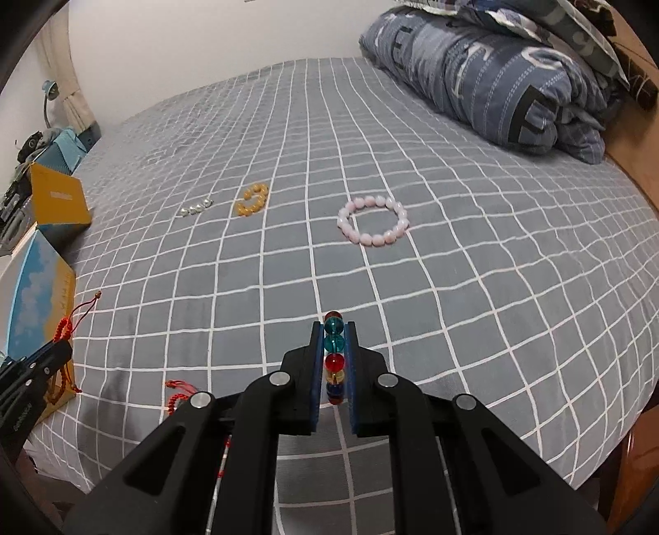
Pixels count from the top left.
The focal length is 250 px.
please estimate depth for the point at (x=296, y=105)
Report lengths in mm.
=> 585 mm
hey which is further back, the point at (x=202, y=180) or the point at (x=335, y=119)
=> The point at (x=335, y=119)
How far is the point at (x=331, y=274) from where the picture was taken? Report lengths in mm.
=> 228 mm
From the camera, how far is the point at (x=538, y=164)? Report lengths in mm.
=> 324 mm
